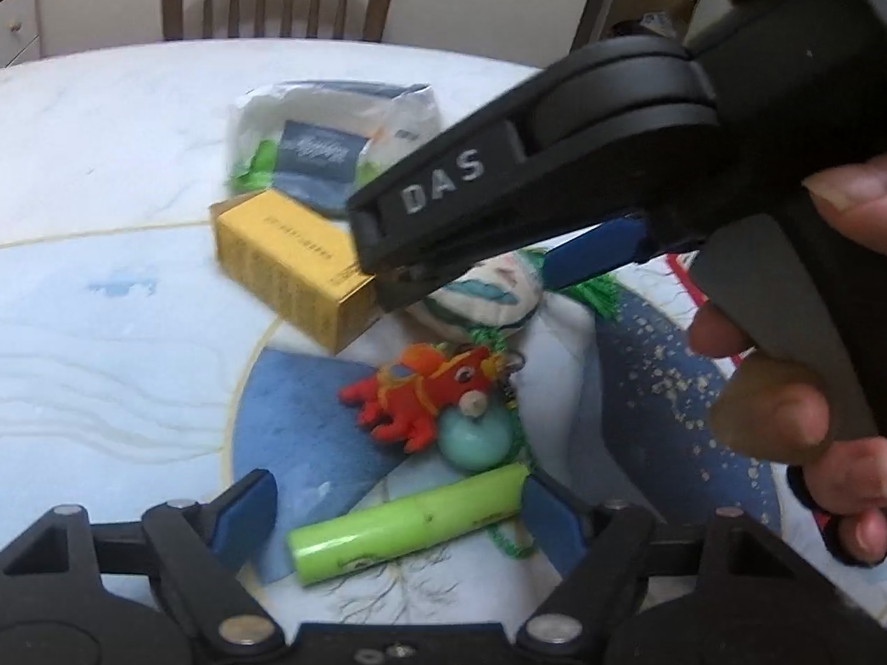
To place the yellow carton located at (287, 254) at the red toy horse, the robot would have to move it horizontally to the right in the image.
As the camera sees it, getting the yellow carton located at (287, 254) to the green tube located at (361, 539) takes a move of 3.2 cm to the right, 9.2 cm down and 4.6 cm back.
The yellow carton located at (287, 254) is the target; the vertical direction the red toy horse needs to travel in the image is up.
